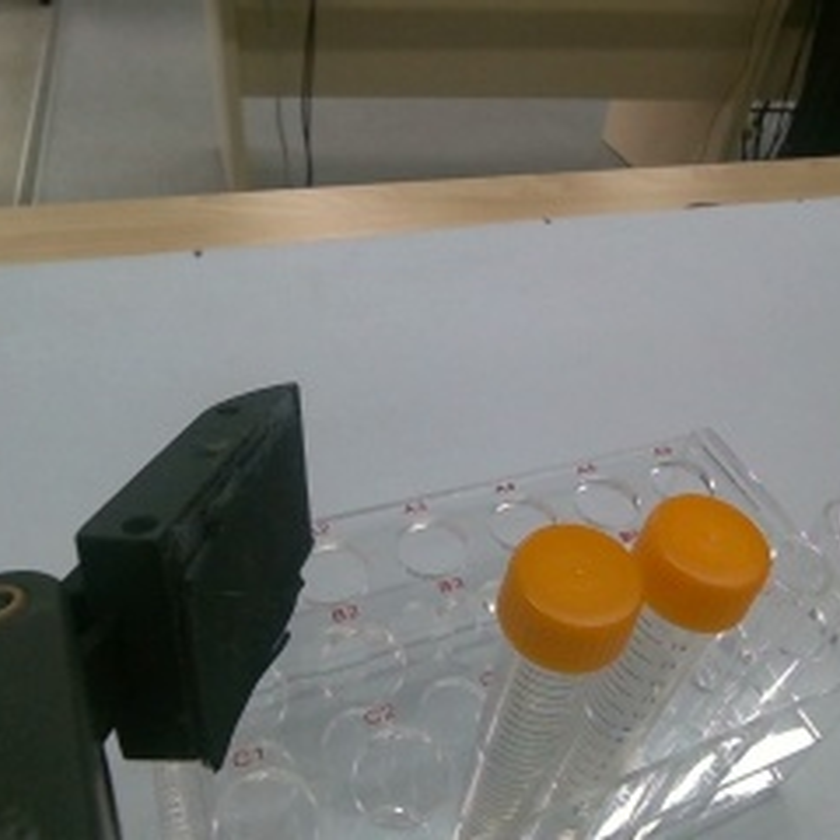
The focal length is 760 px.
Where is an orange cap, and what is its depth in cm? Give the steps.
Position in the image: (568, 586)
Opposite edges: (543, 667), (597, 530)
Apparent size = √((597 - 543)² + (667 - 530)²) = 147 px
Actual size ≈ 2.2 cm
Depth = focal length · actual size / apparent size = 760 · 2.2 / 147 = 11.4 cm
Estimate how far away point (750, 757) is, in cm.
21.2
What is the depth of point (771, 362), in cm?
37.9
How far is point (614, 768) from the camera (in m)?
0.148
